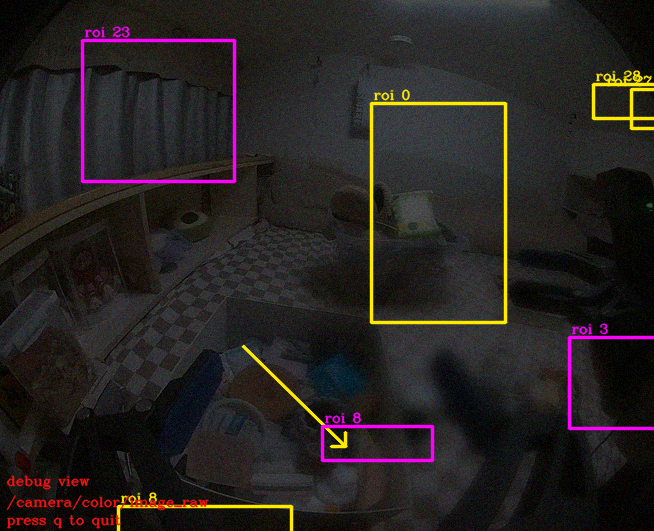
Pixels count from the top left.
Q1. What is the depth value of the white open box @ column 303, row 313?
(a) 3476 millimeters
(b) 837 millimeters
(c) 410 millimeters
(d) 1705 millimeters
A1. c

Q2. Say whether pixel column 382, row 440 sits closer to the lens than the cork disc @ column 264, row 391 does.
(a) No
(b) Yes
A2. b

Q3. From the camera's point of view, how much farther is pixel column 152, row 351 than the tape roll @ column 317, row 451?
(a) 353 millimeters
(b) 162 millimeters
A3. b

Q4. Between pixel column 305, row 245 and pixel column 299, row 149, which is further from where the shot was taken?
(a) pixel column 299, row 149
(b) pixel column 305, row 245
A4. a

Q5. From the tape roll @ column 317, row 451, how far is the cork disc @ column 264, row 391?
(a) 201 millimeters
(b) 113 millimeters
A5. b

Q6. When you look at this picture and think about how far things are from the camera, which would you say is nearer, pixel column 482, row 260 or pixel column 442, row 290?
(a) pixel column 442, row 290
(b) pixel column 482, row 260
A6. a

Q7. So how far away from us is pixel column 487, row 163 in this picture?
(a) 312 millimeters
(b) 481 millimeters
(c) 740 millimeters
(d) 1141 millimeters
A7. d

